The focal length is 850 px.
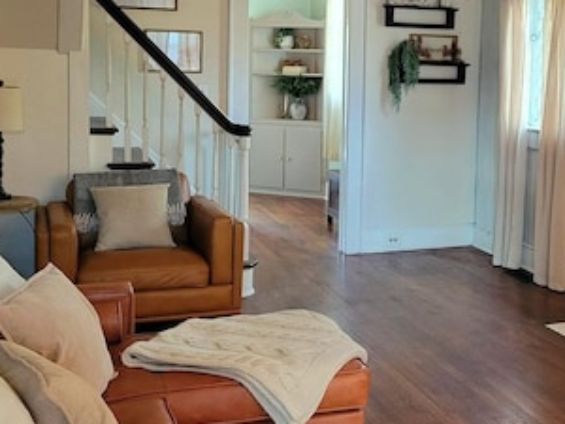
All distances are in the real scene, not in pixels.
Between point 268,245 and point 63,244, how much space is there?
8.92 feet

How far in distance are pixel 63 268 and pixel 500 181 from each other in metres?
3.21

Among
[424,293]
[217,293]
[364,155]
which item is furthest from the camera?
[364,155]

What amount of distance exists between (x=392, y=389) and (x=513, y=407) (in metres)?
0.55

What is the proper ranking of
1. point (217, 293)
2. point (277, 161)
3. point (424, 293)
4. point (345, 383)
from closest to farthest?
point (345, 383)
point (217, 293)
point (424, 293)
point (277, 161)

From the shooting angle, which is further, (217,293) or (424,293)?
(424,293)

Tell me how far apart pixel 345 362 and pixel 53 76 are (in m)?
2.81

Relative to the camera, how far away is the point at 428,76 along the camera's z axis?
648 cm

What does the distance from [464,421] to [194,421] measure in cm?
132

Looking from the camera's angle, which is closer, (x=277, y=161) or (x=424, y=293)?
(x=424, y=293)

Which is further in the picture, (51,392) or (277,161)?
(277,161)

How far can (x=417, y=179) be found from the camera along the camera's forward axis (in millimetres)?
6638

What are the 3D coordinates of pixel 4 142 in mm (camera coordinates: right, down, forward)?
(-1546, -403, 5018)

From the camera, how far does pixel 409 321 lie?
493 cm

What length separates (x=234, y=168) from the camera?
545 cm

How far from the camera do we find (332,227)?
7.61 meters

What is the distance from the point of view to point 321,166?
9158 millimetres

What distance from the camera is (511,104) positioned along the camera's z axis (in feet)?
19.4

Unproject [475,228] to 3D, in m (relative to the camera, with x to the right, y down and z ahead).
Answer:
(1.56, 0.14, 6.79)

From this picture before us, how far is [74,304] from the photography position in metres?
2.74

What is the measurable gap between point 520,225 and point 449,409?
2.59 meters

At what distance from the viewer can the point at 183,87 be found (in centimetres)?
533

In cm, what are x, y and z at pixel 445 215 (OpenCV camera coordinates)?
(131, 3, 676)
